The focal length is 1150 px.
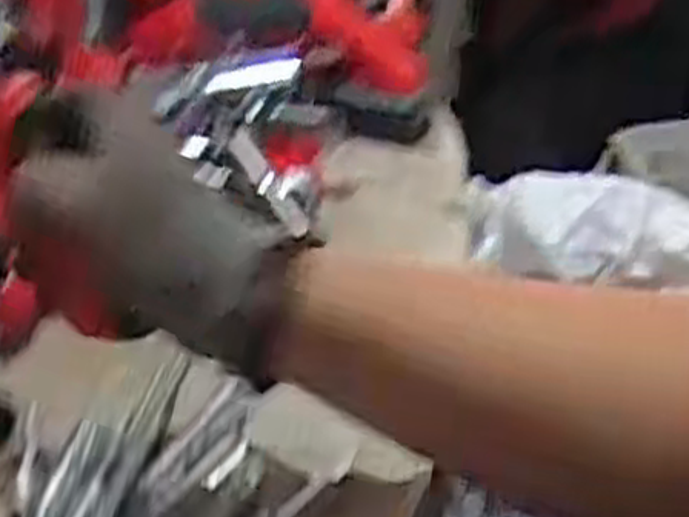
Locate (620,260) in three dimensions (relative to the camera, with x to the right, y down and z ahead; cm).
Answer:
(26.2, 0.2, 107.7)

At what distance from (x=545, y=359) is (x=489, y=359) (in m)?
0.020

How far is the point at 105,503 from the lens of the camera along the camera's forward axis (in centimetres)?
48.0

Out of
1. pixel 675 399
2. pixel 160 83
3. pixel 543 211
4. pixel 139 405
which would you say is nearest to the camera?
pixel 675 399

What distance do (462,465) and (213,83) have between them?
445 mm

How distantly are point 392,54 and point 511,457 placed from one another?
1.770 feet

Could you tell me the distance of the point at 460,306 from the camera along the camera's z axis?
0.424m

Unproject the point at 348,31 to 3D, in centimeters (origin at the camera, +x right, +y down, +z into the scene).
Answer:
(0.4, -17.4, 88.9)

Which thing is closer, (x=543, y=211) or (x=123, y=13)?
(x=123, y=13)

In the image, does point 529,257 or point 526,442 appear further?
point 529,257

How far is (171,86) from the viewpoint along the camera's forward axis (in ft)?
2.541

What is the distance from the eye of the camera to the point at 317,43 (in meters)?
0.886

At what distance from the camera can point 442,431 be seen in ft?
1.433

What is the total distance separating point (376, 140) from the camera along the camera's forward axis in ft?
2.784

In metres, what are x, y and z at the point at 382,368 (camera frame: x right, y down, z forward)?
(0.014, 0.042, 0.433)

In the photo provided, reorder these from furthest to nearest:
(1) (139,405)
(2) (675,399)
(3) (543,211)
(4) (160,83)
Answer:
(3) (543,211) > (4) (160,83) > (1) (139,405) > (2) (675,399)

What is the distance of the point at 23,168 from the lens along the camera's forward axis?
455 mm

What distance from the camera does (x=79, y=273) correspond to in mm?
460

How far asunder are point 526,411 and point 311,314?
89 millimetres

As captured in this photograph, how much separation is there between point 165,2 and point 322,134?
0.481 feet

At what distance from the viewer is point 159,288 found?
1.437ft

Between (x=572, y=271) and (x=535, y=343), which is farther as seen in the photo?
(x=572, y=271)

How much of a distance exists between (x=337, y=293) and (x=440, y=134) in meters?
0.484
